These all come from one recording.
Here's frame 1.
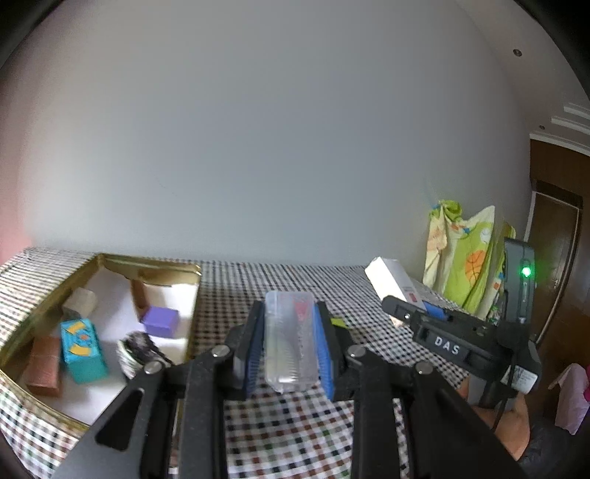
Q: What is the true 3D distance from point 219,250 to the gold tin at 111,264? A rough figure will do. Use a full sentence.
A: distance from point 219,250 to the gold tin at 111,264 is roughly 27 cm
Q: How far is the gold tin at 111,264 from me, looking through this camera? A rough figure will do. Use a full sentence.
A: In camera coordinates, the gold tin at 111,264 has a depth of 31 cm.
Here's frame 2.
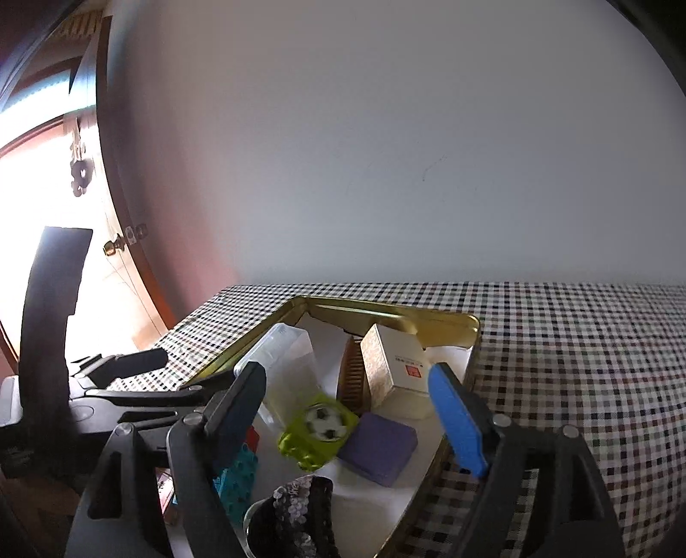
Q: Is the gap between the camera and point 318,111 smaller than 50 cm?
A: yes
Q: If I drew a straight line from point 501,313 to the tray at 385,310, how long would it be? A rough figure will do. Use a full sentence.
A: As the crow flies, point 501,313 to the tray at 385,310 is 18 cm.
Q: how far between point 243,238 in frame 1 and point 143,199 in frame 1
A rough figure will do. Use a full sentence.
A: The real-world distance between point 243,238 in frame 1 and point 143,199 in frame 1 is approximately 27 cm.
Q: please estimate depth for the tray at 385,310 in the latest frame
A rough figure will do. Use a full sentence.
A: Relative to the camera, the tray at 385,310 in the latest frame sits at a depth of 26 cm.
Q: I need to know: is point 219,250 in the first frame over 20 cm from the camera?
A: yes
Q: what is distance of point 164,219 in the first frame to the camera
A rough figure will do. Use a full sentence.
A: Point 164,219 in the first frame has a depth from the camera of 47 cm.
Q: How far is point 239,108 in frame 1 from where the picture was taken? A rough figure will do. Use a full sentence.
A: The z-distance from the camera to point 239,108 in frame 1 is 44 cm.
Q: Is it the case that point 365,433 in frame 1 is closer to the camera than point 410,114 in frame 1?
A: yes
